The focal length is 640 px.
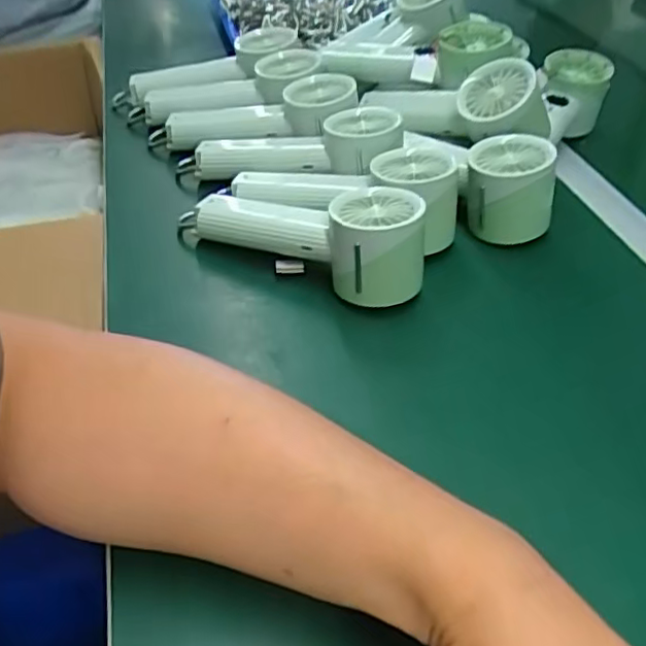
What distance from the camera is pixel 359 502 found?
0.238m

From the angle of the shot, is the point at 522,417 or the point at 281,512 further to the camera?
the point at 522,417

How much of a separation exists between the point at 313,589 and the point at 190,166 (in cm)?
39.6

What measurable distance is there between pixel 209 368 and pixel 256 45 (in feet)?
1.469

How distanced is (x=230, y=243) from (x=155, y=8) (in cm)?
66.6

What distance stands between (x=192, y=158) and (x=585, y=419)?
37.6 cm

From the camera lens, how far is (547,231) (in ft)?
1.592

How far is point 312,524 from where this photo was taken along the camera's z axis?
9.42 inches

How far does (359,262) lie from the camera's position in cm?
40.6

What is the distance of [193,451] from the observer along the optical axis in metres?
0.257

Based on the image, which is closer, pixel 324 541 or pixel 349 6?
pixel 324 541

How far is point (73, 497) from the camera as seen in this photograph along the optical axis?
271 millimetres

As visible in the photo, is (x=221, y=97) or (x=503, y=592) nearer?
(x=503, y=592)

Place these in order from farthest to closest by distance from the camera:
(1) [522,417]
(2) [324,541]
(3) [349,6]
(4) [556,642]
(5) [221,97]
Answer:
(3) [349,6] > (5) [221,97] > (1) [522,417] > (2) [324,541] > (4) [556,642]

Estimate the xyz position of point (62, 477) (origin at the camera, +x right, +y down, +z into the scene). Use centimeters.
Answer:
(-11.2, 6.7, 27.2)

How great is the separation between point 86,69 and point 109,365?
2.206 feet

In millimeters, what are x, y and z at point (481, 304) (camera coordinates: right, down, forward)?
(114, -13, 457)

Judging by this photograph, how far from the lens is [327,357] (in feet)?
1.345

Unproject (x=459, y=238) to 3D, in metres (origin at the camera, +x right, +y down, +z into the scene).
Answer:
(0.106, -0.066, 0.497)

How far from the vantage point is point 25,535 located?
80.6 centimetres

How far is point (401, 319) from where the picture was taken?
429mm

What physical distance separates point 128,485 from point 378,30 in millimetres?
570

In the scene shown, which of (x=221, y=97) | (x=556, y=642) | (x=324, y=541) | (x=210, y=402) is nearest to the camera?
(x=556, y=642)
